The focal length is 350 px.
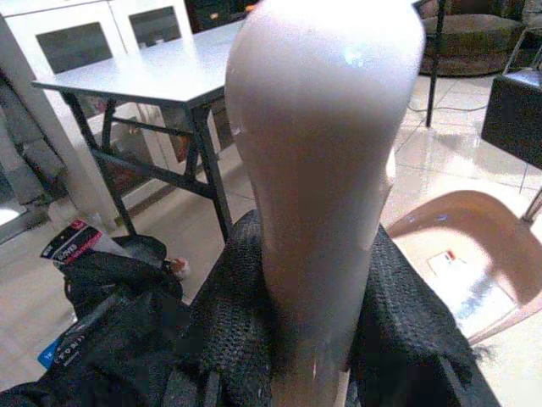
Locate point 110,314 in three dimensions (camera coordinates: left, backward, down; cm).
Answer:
(38.4, -80.7, 25.6)

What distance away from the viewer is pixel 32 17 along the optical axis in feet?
3.58

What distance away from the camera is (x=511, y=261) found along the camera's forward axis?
1.821 feet

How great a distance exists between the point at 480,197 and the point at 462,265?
12.0cm

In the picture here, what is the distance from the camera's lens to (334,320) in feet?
0.20

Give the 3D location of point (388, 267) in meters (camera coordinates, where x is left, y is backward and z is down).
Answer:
(-0.022, -0.066, 0.012)

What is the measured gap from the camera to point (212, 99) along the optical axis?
0.60 metres

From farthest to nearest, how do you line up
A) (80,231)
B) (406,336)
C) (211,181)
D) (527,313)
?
(80,231)
(211,181)
(527,313)
(406,336)

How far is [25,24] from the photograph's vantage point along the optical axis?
1.08m

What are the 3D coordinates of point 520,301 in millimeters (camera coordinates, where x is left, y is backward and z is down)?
(-376, -528, 148)

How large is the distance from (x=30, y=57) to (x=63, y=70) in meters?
0.10

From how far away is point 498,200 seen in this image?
566 mm

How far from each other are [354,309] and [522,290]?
606 millimetres

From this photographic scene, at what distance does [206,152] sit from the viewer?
26.24 inches

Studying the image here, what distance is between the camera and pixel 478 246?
23.49 inches

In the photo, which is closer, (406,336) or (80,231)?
(406,336)

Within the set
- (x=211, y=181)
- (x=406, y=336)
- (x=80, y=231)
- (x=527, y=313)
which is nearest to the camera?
(x=406, y=336)

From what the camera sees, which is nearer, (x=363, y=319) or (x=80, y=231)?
(x=363, y=319)

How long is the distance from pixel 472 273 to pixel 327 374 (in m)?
0.61

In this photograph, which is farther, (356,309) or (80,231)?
(80,231)

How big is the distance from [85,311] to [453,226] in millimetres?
887

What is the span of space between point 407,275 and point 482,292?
0.60 m

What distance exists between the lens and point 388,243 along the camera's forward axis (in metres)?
0.07
